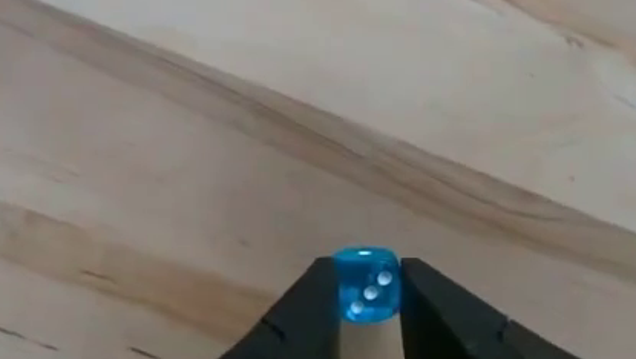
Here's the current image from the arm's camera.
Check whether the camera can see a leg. no
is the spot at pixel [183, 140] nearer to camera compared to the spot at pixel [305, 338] no
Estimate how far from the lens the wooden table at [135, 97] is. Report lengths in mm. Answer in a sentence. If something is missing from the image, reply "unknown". That's 116 mm.
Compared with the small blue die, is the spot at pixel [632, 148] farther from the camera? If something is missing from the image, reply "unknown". yes
